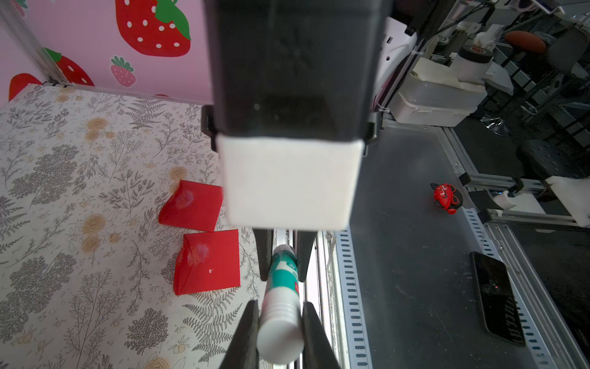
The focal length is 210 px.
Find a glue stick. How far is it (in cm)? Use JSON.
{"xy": [279, 342], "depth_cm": 8.1}
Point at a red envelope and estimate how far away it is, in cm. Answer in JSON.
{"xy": [191, 209], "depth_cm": 43.0}
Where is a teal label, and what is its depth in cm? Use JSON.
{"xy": [283, 267], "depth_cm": 11.3}
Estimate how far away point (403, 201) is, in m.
0.523
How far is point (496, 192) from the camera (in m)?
0.592
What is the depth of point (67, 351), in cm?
30.2
